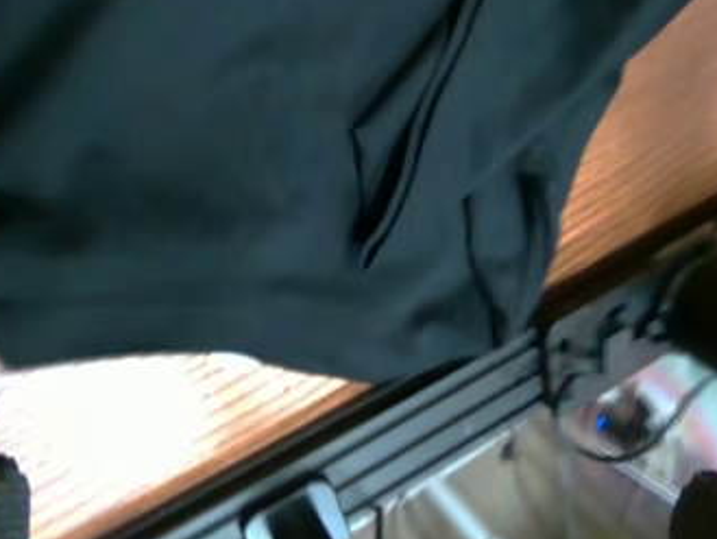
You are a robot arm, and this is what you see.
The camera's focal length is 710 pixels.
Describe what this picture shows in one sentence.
A dark piece of fabric with folds lies on a brown wooden tabletop, with a grey metal rail along the table's edge and cables off to the right.
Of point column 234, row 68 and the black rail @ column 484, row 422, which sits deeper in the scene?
The black rail @ column 484, row 422
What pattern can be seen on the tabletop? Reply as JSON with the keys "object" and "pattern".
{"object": "tabletop", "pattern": "streaky wood grain"}
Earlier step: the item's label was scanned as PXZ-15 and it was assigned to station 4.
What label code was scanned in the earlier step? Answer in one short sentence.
The scanned label code was PXZ-15.
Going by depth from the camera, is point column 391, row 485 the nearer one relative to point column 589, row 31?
No
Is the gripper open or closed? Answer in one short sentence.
The gripper is open.
